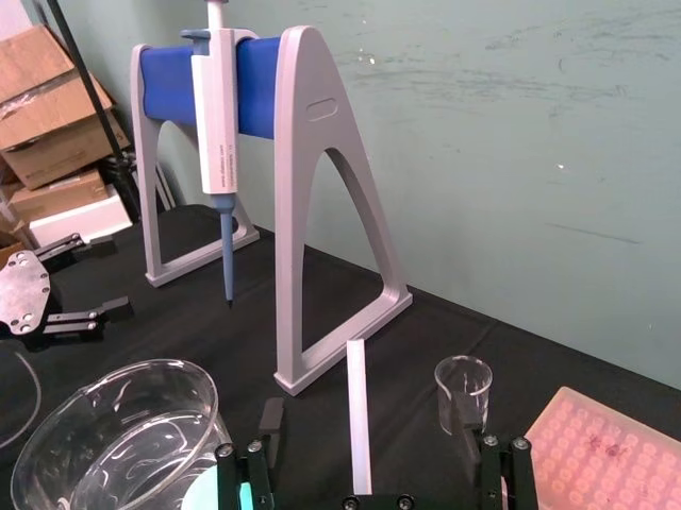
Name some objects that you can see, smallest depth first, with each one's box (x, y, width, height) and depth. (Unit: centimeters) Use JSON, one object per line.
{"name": "pink pipette tip box", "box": [526, 387, 155, 123], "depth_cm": 23.3}
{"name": "large glass bowl", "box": [11, 359, 218, 151], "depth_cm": 24.8}
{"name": "gray blue pipette stand", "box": [131, 27, 282, 368], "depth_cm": 27.2}
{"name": "pipette", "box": [188, 0, 50, 308], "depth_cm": 29.9}
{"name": "small glass beaker", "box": [434, 356, 59, 80], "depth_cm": 31.5}
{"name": "cardboard box", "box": [0, 26, 74, 77], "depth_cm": 138.0}
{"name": "cardboard box", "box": [10, 170, 97, 52], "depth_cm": 149.1}
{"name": "cardboard box", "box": [1, 113, 128, 76], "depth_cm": 149.2}
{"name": "white box", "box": [30, 185, 102, 61], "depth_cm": 152.1}

